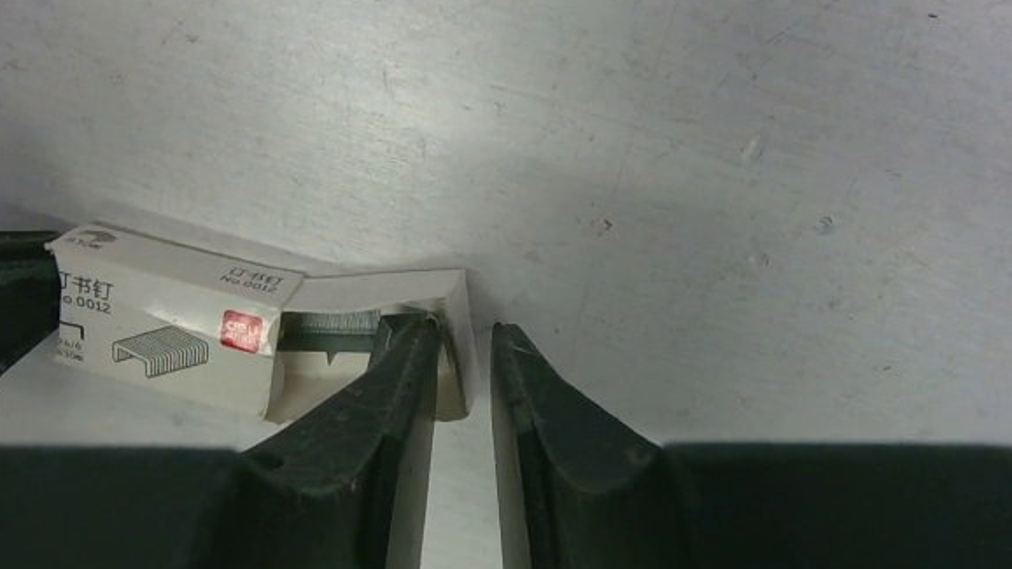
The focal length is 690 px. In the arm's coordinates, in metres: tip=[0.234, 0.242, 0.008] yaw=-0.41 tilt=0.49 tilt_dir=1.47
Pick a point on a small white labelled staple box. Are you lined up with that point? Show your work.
Small white labelled staple box: at (161, 316)
Spot straight below the gripper: (462, 338)
Offset right in the picture ~ -0.062 m
Offset up in the picture ~ 0.006 m
Picture right, in the arm's axes = (cos(yaw), sin(yaw)) = (cos(-0.41), sin(-0.41)) = (0.917, -0.399)
Picture up, in the arm's axes = (-sin(yaw), cos(yaw)) = (0.399, 0.917)
Move = offset right * picture right + offset up * picture up = -0.062 * (0.917, -0.399) + 0.006 * (0.399, 0.917) = (-0.054, 0.030) m
Target = tip + move = (0.234, 0.242) + (-0.054, 0.030) = (0.180, 0.272) m
Distance to move = sqrt((-0.054)**2 + 0.030**2) = 0.062 m
Lined up (within 0.02 m)? 0.062 >= 0.02, so no
